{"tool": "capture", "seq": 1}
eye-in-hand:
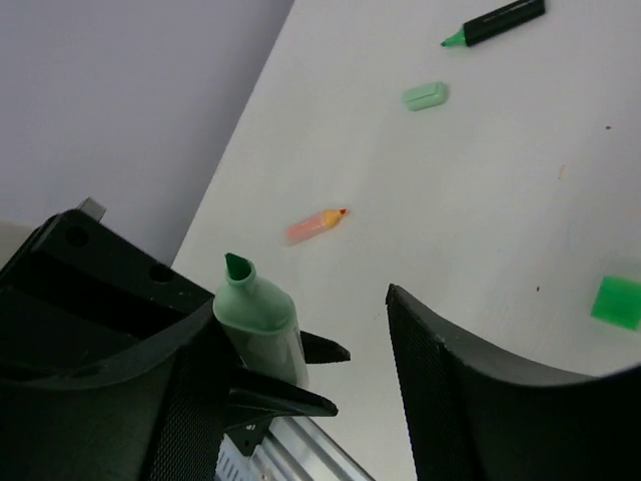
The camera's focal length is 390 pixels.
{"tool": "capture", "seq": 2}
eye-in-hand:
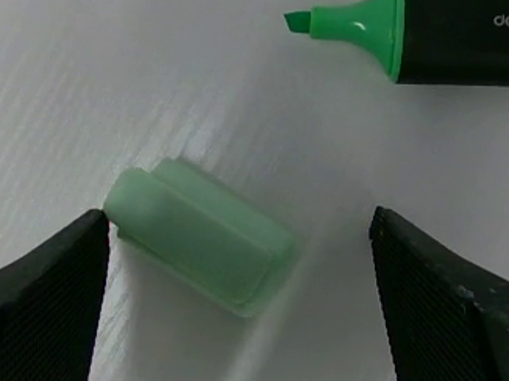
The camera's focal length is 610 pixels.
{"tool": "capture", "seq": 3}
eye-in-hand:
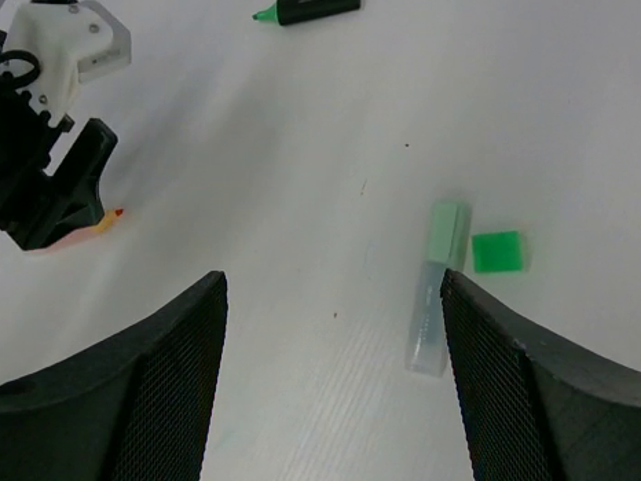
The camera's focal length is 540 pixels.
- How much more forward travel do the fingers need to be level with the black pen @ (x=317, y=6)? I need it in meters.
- ~0.355 m
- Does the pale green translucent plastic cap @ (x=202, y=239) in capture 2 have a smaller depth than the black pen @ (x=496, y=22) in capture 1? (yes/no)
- Yes
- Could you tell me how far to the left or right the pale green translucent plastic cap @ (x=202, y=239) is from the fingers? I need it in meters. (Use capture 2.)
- 0.008 m to the left
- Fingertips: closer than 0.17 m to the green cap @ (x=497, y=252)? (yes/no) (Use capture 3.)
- No
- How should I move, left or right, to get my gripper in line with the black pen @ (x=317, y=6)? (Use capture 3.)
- Left
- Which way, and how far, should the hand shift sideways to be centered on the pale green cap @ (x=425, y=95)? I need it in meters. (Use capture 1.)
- 0.117 m to the right
